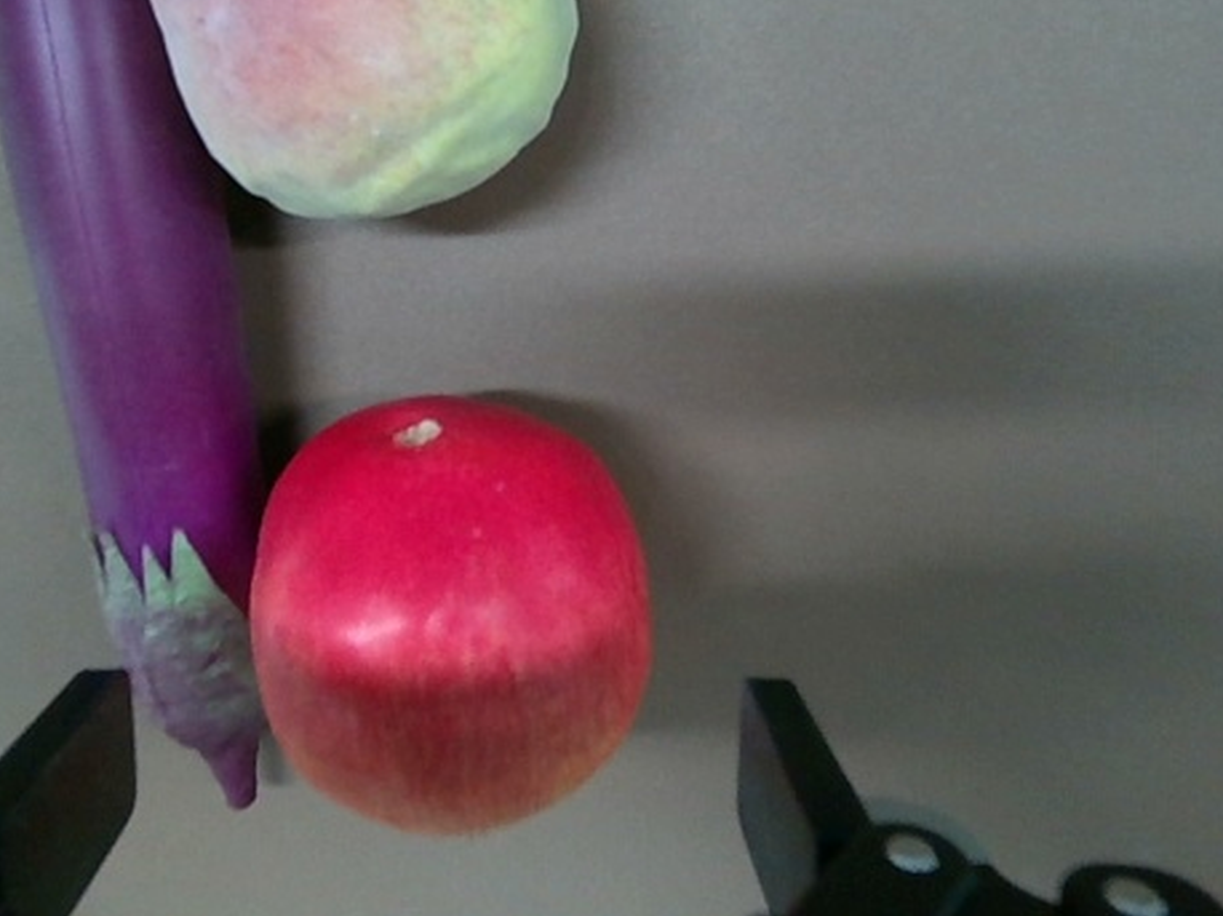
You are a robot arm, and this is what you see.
### From this photo, how wide is the round red pomegranate (cm)? Digits only.
6.8

### What distance separates the round red pomegranate from the camera (cm)? Digits only.
16.3

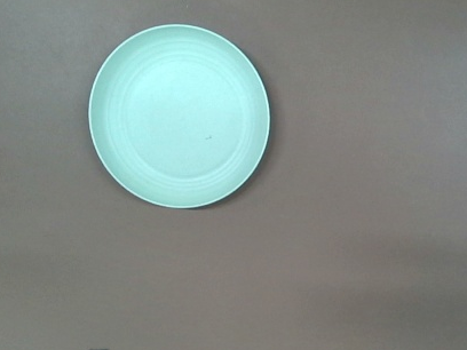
### From this photo, how wide is the round pale green matte plate (cm)? Digits only.
22.5

### What distance separates the round pale green matte plate from the camera (cm)? Digits only.
56.5

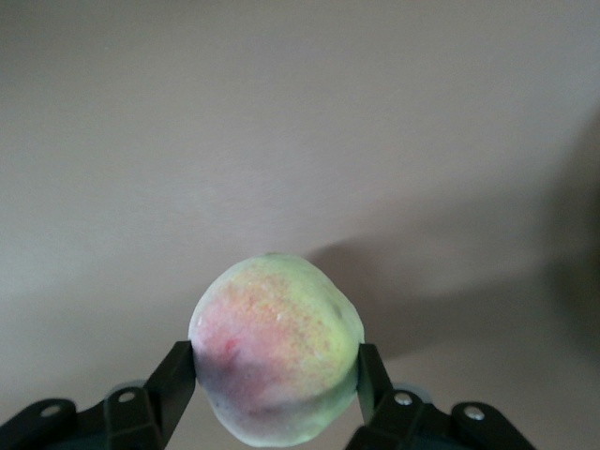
### From this photo, how wide is the peach (cm)? Digits only.
6.8

### What distance separates the peach from the camera (cm)? Digits only.
13.1

